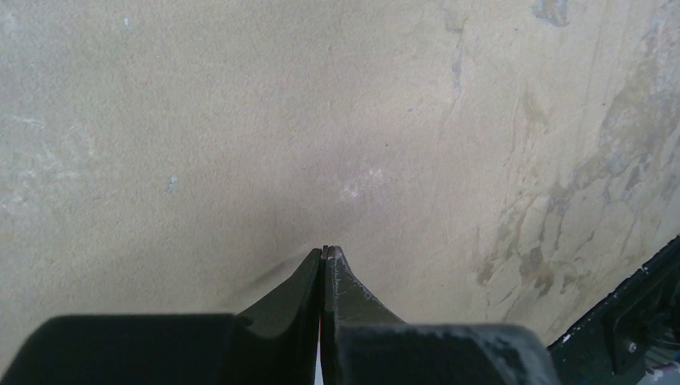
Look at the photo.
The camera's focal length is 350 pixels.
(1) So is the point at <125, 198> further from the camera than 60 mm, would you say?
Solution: Yes.
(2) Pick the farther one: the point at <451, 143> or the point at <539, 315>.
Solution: point at <539, 315>
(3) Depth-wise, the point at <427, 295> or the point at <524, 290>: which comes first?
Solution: point at <427, 295>
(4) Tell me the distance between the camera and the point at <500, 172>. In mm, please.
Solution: 213
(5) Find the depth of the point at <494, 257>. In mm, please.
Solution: 227
